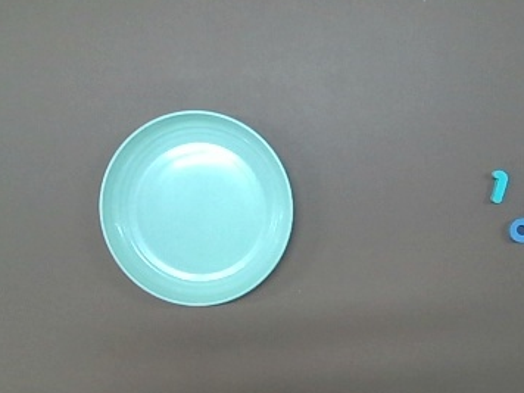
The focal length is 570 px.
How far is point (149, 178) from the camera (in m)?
0.59
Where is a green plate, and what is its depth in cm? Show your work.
Location: (196, 208)
Edge pixels: (99, 208), (293, 208)
Span in pixels = 293 − 99 = 194 px
Physical span ≈ 19.9 cm
Depth = focal length × physical span ÷ span in pixels = 570 × 19.9 ÷ 194 = 58.5 cm
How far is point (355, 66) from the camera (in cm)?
57.8
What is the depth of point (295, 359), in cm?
61.3
